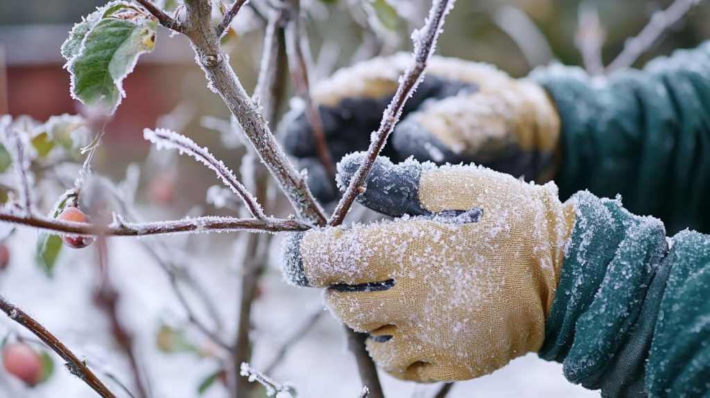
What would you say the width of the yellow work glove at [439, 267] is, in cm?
Something like 12.5 cm.
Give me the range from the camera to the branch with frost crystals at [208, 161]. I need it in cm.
It's about 38.5 cm away.
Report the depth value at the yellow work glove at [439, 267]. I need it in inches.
The yellow work glove at [439, 267] sits about 17.6 in away.
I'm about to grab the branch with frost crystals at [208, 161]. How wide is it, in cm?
I'd put it at 0.6 cm.
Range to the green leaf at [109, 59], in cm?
The depth is 36.6 cm.
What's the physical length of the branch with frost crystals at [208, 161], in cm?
I'd guess 7.2 cm.
